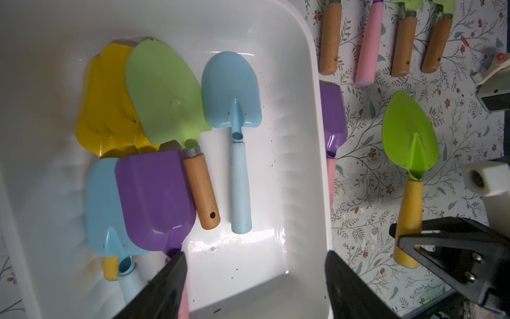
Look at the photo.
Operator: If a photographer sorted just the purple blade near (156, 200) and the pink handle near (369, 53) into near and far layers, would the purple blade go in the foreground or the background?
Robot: the foreground
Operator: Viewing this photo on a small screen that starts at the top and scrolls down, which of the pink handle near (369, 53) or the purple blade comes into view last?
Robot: the purple blade
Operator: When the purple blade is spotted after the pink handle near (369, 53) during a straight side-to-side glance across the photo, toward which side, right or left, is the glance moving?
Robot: left
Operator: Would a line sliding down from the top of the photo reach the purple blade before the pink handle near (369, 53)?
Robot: no
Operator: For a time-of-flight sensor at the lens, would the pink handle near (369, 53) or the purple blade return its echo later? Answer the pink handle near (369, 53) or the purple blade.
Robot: the pink handle
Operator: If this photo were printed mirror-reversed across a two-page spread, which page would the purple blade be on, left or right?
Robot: right
